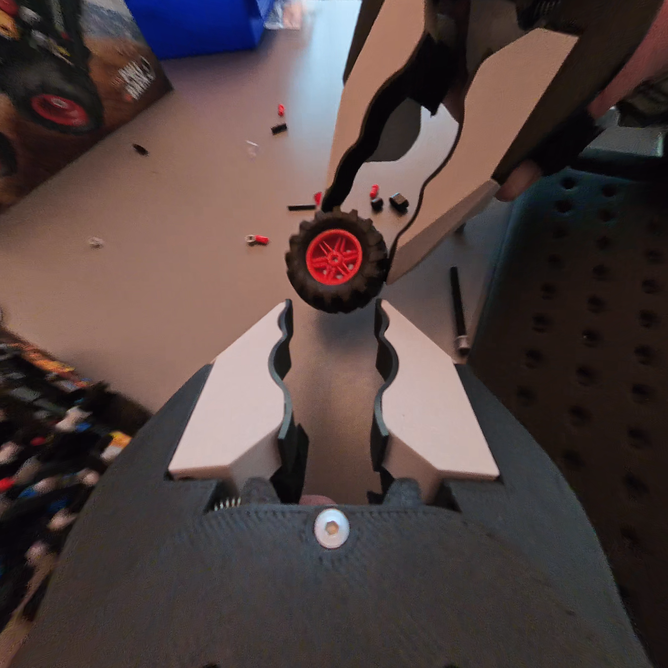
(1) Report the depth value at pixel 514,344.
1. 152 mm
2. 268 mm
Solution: 1. 152 mm
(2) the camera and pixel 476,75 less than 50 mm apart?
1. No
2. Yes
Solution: 1. No
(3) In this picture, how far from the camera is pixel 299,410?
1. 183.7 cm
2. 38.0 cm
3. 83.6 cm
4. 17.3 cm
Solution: 4. 17.3 cm
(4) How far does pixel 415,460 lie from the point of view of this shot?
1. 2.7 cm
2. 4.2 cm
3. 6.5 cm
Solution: 3. 6.5 cm
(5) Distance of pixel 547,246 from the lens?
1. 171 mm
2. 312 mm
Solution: 1. 171 mm
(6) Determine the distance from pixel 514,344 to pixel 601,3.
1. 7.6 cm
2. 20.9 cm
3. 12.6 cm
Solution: 3. 12.6 cm
